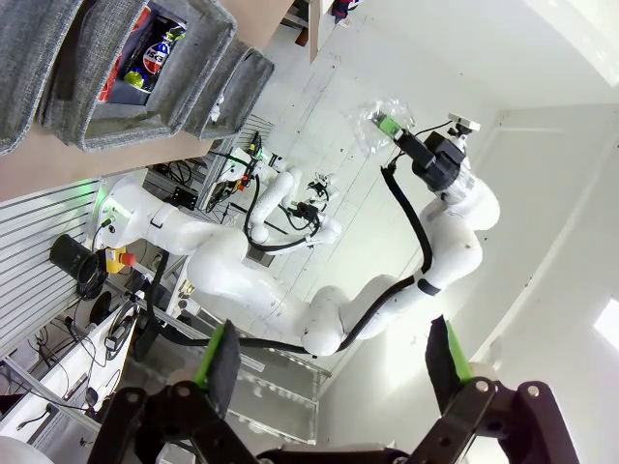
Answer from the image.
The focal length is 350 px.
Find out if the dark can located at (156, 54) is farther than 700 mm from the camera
nope
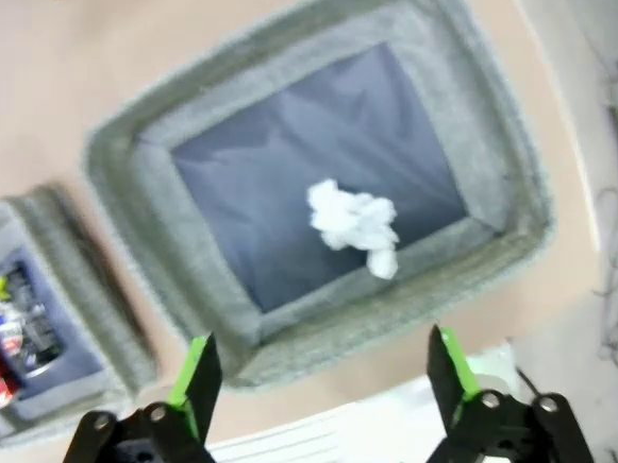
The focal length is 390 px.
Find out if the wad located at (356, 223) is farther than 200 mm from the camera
yep
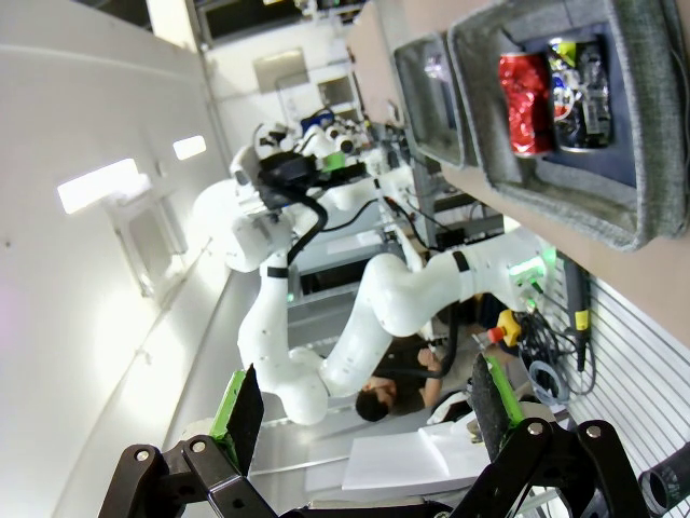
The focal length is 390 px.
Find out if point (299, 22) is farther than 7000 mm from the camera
nope
